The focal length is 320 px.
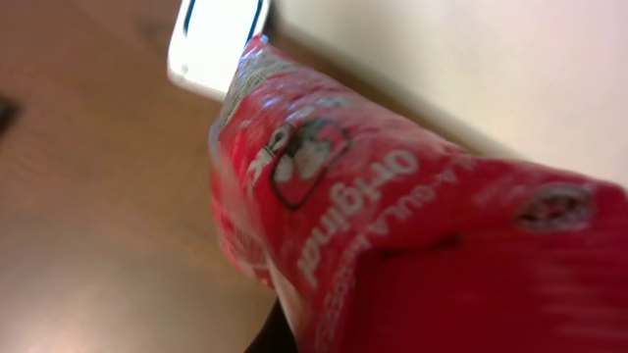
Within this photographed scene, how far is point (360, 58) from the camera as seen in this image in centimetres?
47.6

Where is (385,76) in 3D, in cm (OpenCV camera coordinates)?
(11.4, -15.2, 49.2)

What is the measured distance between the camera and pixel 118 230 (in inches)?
13.88

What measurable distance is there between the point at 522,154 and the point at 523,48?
25.0 cm

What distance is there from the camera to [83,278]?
0.337 m

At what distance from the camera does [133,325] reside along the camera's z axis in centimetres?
34.5

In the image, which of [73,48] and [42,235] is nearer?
[42,235]

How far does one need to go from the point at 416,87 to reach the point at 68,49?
0.463 m

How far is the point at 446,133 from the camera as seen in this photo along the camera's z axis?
1.691ft

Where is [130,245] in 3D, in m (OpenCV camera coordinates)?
(-0.203, 0.079, 0.354)

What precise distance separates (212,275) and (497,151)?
49.5cm

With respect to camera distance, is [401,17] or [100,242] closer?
[100,242]

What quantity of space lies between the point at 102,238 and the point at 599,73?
601 millimetres

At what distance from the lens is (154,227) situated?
36.4cm

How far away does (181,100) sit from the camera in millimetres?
392

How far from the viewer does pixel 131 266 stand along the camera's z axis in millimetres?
352

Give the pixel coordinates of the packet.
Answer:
(393, 216)

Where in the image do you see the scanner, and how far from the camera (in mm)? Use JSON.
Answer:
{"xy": [212, 44], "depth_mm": 353}
